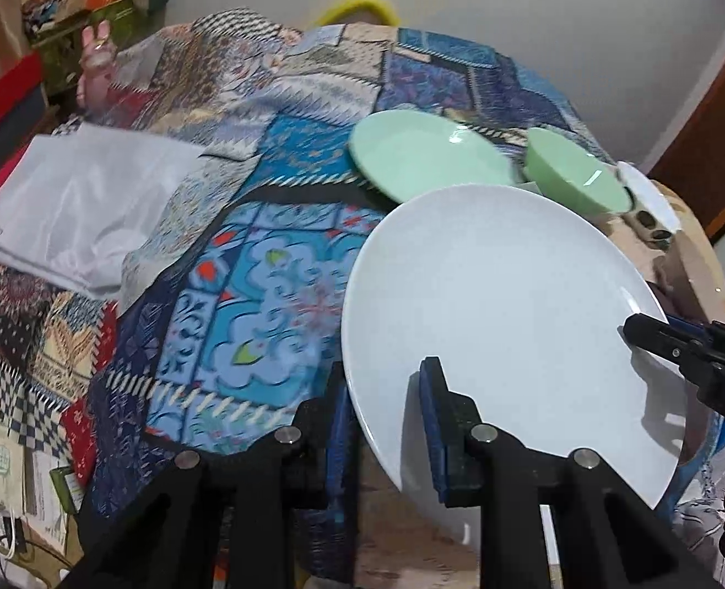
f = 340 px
The distance between the camera and the spot at [454, 90] comes out to 55.1 centimetres.
A straight line from the spot at [274, 45] to the spot at [478, 12] would be 98.2 centimetres long.
For the spot at [592, 352] versus the spot at [274, 45], closer to the camera is the spot at [592, 352].
The spot at [435, 66] and the spot at [454, 90] are 8.9 centimetres apart.
The 3D distance between the spot at [343, 378] and the spot at [190, 165] comes to 40.2 centimetres.
The camera is separated from the spot at [435, 66] by 57.9 centimetres.
